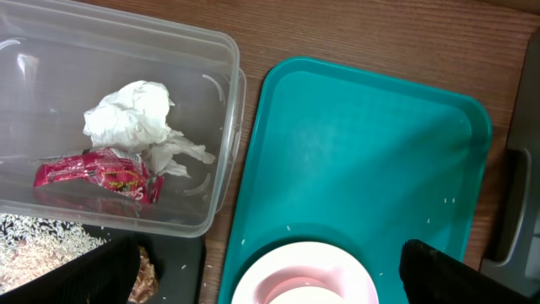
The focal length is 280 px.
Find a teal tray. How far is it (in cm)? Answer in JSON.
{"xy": [369, 143], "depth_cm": 35.7}
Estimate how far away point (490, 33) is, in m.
0.367
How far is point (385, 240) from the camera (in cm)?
36.2
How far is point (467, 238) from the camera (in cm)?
36.0
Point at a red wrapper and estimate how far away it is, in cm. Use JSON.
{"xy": [113, 169], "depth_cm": 28.6}
